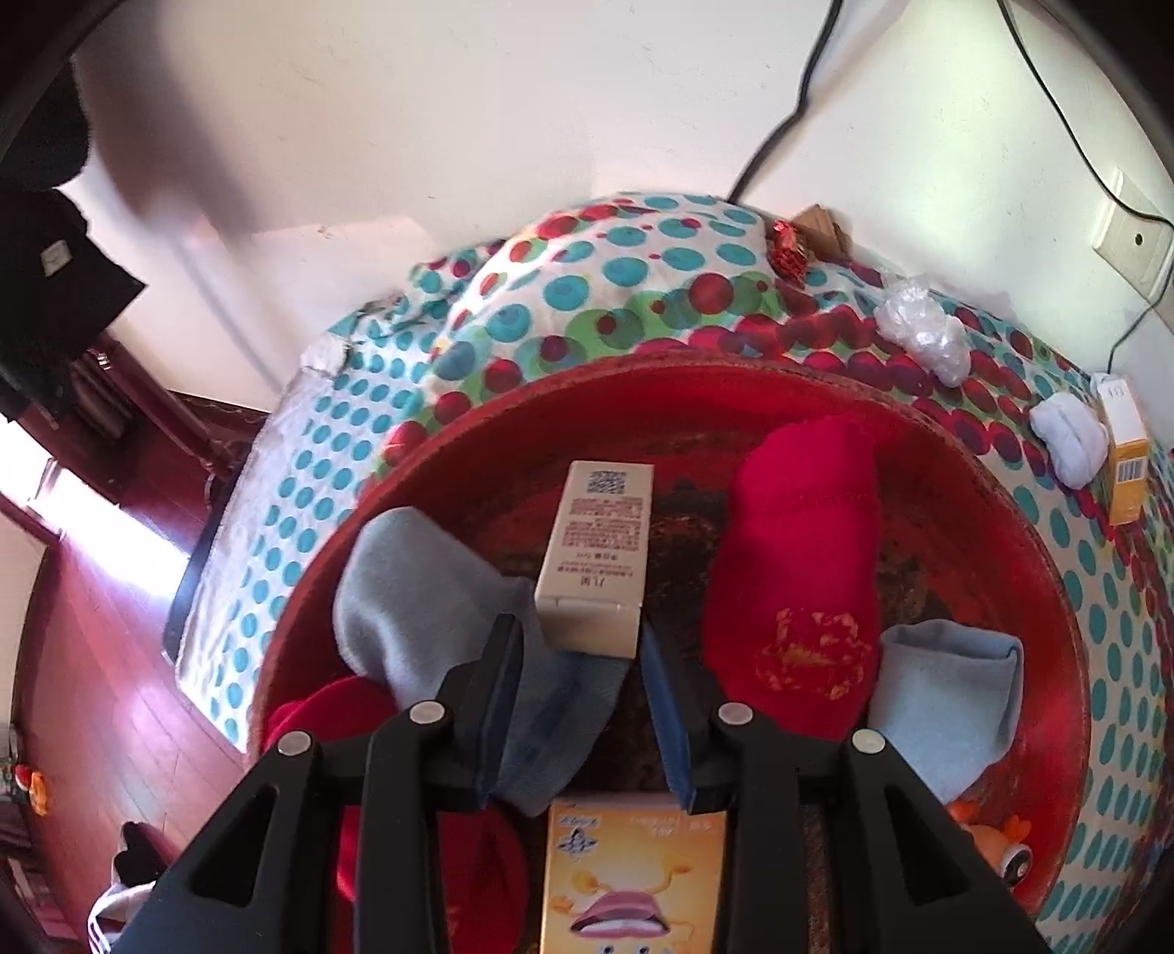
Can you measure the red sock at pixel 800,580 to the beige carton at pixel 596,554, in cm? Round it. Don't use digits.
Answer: Six centimetres
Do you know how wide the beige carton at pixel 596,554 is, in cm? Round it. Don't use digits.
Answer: Three centimetres
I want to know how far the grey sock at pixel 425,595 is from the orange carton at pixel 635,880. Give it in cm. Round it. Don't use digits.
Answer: Ten centimetres
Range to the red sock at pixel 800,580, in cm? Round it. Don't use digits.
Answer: Eleven centimetres
